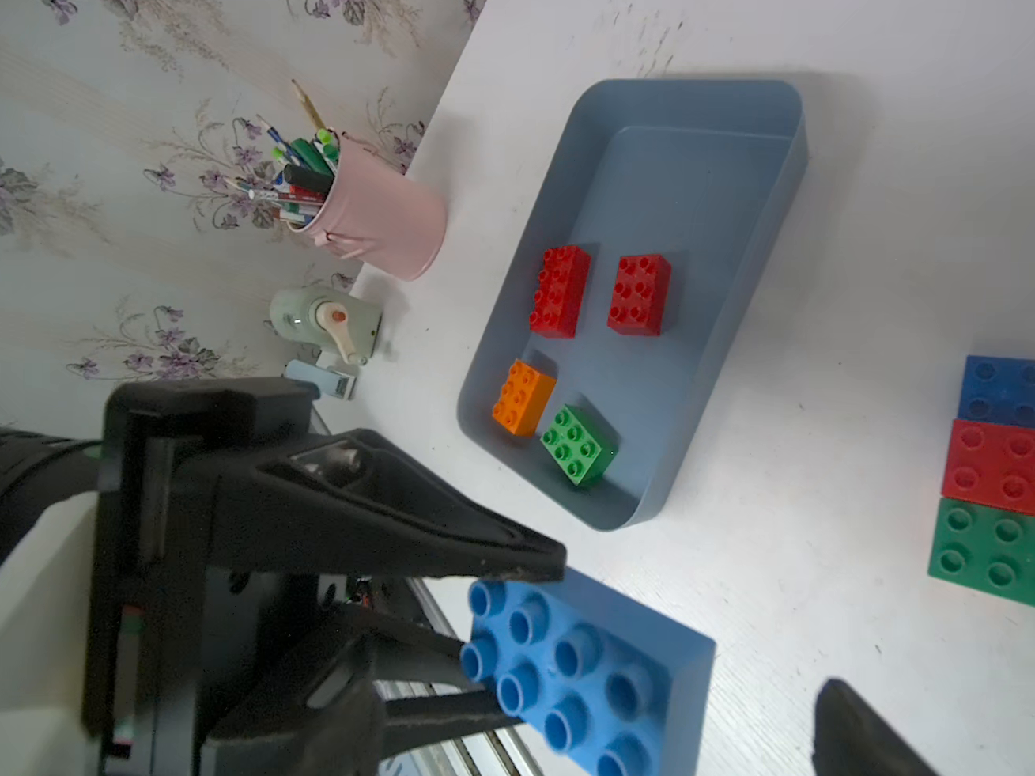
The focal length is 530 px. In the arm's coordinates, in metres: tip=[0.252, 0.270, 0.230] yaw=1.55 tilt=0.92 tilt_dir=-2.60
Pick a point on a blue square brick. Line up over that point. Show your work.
Blue square brick: pixel (589, 666)
Going straight down, the gripper lands at: (651, 686)
Error right in the image ~ -0.015 m
Error up in the image ~ 0.003 m
Image right, in the arm's axes = (cos(yaw), sin(yaw)) = (cos(1.55), sin(1.55)) = (0.021, 1.000)
Image up, in the arm's axes = (-sin(yaw), cos(yaw)) = (-1.000, 0.021)
Move = error right * image right + error up * image up = -0.015 * (0.021, 1.000) + 0.003 * (-1.000, 0.021) = (-0.003, -0.015) m
Goal = tip + move = (0.252, 0.270) + (-0.003, -0.015) = (0.249, 0.255) m
Length of the move = sqrt((-0.003)**2 + (-0.015)**2) = 0.015 m
Lined up before the move (within 0.02 m)? 0.015 < 0.02, so yes
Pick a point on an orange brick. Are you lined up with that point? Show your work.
Orange brick: pixel (526, 392)
Going straight down, the gripper lands at: (651, 686)
Error right in the image ~ -0.201 m
Error up in the image ~ 0.140 m
Image right, in the arm's axes = (cos(yaw), sin(yaw)) = (cos(1.55), sin(1.55)) = (0.021, 1.000)
Image up, in the arm's axes = (-sin(yaw), cos(yaw)) = (-1.000, 0.021)
Move = error right * image right + error up * image up = -0.201 * (0.021, 1.000) + 0.140 * (-1.000, 0.021) = (-0.144, -0.198) m
Goal = tip + move = (0.252, 0.270) + (-0.144, -0.198) = (0.108, 0.072) m
Length of the move = sqrt((-0.144)**2 + (-0.198)**2) = 0.245 m
Lined up (within 0.02 m)? 0.245 >= 0.02, so no
